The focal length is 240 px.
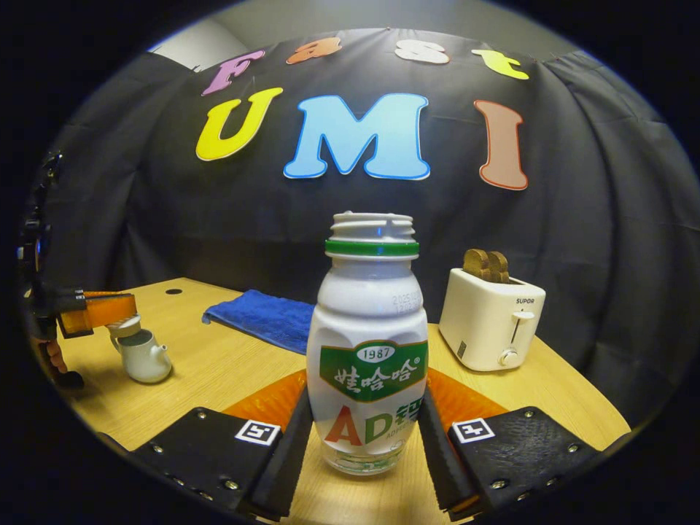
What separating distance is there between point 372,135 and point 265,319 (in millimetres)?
517

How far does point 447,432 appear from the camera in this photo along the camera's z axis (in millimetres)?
60

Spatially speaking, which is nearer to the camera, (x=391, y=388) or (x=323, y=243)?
(x=391, y=388)

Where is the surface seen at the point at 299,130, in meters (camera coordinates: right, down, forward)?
(-0.135, -0.383, 0.504)

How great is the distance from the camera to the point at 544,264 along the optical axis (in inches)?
17.47

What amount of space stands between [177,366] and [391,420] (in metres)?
0.339

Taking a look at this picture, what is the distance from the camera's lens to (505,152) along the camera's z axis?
432 millimetres

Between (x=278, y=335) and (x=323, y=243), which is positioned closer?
(x=278, y=335)

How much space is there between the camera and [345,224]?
0.085m

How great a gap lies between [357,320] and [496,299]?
0.906 feet

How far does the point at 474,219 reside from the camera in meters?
0.474

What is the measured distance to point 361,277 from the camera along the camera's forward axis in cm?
8.2

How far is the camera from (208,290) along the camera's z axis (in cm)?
61.9

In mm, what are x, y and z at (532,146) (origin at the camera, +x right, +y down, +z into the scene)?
(483, -361, 408)

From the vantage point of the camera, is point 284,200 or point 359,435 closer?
point 359,435

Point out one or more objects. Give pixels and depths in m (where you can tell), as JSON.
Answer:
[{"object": "white water bottle", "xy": [368, 343]}, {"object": "lid", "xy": [127, 329]}, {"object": "small white teapot", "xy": [144, 359]}, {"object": "toaster", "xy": [492, 318], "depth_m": 0.275}]

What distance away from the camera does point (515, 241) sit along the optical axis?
46.2 cm

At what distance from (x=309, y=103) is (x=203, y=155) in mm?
381
